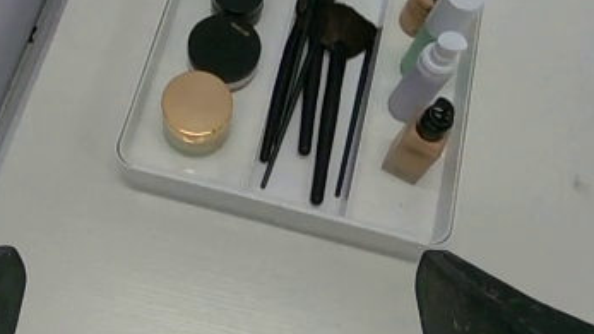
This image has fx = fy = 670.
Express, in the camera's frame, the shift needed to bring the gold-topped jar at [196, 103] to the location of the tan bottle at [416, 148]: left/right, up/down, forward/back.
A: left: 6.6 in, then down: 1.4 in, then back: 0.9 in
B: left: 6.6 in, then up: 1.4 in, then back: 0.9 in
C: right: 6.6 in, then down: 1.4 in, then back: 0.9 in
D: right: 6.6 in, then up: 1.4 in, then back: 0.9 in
C
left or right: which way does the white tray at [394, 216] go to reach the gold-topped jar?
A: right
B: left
B
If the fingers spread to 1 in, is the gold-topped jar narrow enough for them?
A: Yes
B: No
B
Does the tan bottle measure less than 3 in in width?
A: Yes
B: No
A
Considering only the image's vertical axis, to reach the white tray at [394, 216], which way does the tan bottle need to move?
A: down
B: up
A
